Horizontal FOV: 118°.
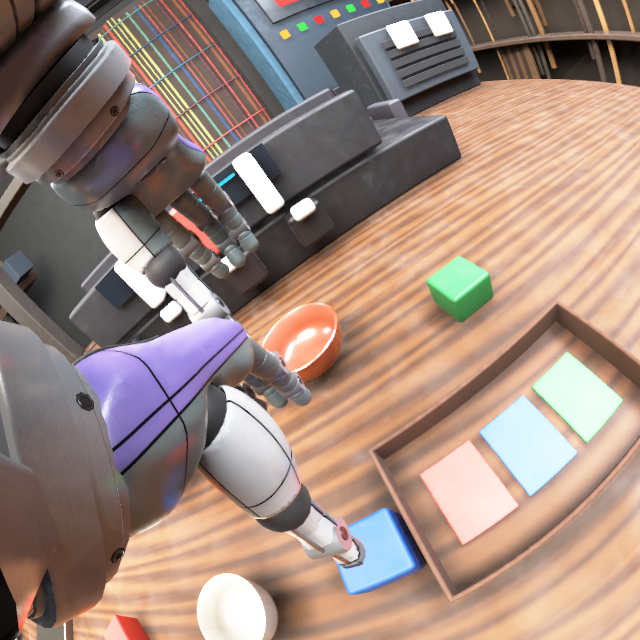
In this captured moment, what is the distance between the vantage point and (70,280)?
2.275m

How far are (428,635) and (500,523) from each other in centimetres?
9.4

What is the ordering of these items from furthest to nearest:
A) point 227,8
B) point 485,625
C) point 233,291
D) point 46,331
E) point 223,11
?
point 223,11 → point 227,8 → point 46,331 → point 233,291 → point 485,625

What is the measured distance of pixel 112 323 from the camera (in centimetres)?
47.2

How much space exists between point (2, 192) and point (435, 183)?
344.1 centimetres

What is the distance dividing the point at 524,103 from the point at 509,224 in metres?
0.648

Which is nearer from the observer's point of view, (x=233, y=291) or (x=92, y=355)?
(x=92, y=355)

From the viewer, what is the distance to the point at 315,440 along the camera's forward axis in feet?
0.941

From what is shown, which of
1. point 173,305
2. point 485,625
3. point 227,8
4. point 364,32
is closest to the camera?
point 485,625

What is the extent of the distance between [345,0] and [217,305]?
2.415 metres

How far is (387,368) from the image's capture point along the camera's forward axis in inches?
11.87

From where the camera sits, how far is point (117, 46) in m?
0.063

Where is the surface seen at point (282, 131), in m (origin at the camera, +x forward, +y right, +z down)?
(0.409, -0.057, -0.287)

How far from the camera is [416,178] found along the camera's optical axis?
1.712 feet

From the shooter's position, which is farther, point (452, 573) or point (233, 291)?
point (233, 291)

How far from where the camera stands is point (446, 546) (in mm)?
157

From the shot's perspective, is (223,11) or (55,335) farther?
(223,11)

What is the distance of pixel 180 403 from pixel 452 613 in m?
0.219

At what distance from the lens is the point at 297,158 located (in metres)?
0.438

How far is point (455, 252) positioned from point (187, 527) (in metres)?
0.467

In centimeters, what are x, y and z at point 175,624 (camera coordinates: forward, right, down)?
(18.8, -15.4, 32.4)

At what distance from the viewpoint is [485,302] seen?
0.282 m

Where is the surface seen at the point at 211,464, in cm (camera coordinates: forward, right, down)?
(7.9, -3.1, 4.2)
